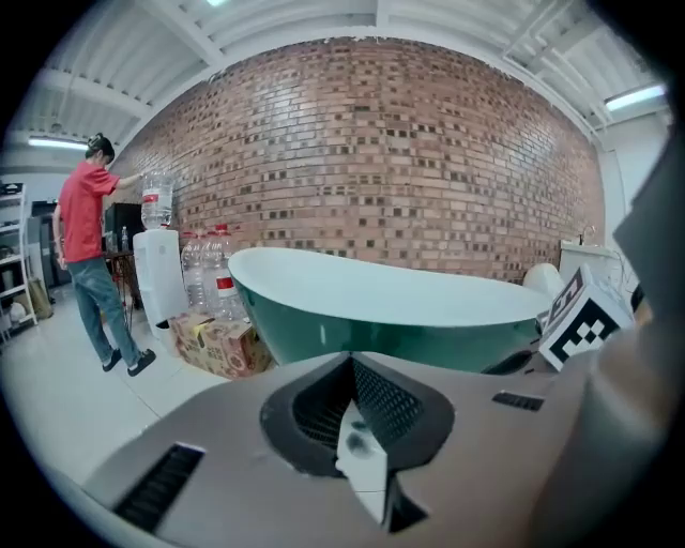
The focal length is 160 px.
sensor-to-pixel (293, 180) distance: 886 mm
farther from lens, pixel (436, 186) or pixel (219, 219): pixel (219, 219)
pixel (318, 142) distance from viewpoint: 831 mm
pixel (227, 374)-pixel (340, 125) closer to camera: pixel (227, 374)
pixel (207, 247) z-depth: 725 mm
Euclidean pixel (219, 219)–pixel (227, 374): 1004 mm
